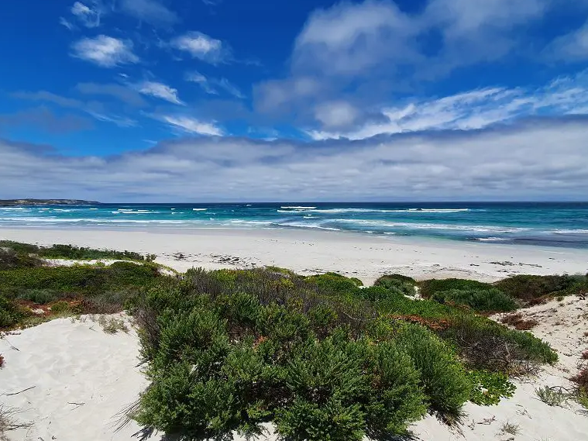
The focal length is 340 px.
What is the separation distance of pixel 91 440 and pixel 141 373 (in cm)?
146

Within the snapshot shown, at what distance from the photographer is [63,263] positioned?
17.4m

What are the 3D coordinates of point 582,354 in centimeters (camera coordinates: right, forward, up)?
(579, 712, -272)

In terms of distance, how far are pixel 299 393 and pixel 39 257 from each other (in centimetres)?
1986

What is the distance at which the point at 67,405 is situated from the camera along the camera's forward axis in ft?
14.8

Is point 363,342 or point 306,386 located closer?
point 306,386

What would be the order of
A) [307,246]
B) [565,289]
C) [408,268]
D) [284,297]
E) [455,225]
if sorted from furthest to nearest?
[455,225] → [307,246] → [408,268] → [565,289] → [284,297]

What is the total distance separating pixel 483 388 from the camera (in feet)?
16.9

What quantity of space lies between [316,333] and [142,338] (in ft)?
9.18

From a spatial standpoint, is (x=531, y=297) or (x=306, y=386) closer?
(x=306, y=386)

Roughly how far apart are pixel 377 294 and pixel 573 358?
5.13 m

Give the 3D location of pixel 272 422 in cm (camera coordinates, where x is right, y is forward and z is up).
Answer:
(-26, 389, -234)

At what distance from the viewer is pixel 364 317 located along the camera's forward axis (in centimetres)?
603

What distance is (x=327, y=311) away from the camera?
18.0ft

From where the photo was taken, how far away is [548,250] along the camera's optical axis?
92.3 feet

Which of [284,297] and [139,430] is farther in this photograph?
[284,297]

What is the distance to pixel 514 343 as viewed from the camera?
6587 mm

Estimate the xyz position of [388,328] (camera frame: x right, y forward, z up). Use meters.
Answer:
(1.54, 5.65, -1.78)

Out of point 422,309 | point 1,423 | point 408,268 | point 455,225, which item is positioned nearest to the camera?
point 1,423

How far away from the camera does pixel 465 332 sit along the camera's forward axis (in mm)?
6731

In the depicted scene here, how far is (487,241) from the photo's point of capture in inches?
1331

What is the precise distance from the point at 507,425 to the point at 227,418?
11.4 feet

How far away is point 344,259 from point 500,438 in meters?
19.7
